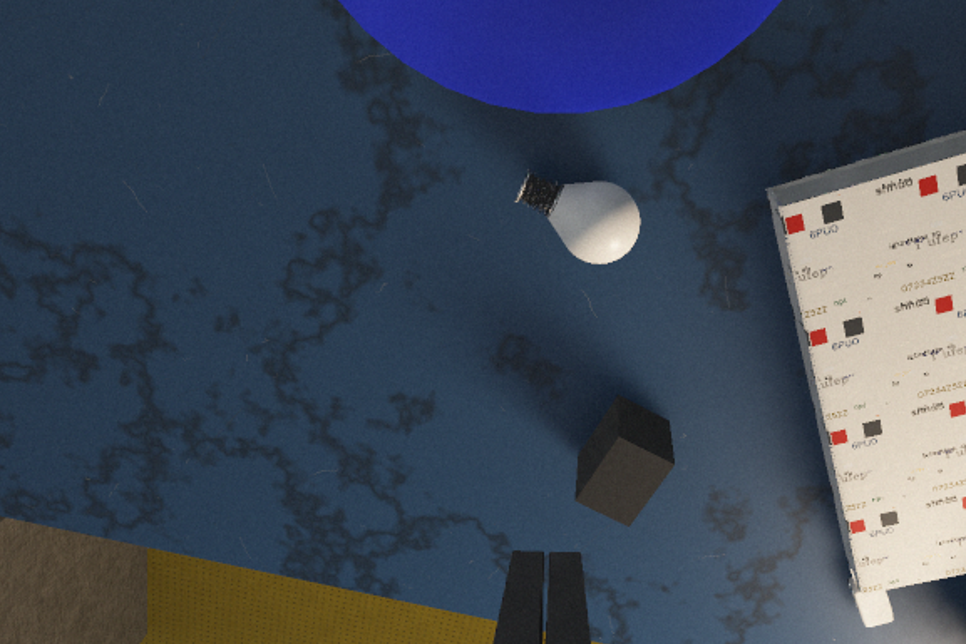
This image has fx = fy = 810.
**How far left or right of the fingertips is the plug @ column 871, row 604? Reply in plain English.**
Should be 17.4 centimeters right.

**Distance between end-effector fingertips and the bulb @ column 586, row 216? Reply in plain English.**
Around 24.1 centimeters to the bulb @ column 586, row 216.

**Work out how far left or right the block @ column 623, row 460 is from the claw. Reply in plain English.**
Around 2.8 centimeters right.

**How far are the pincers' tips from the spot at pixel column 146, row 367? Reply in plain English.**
37.5 centimeters away.

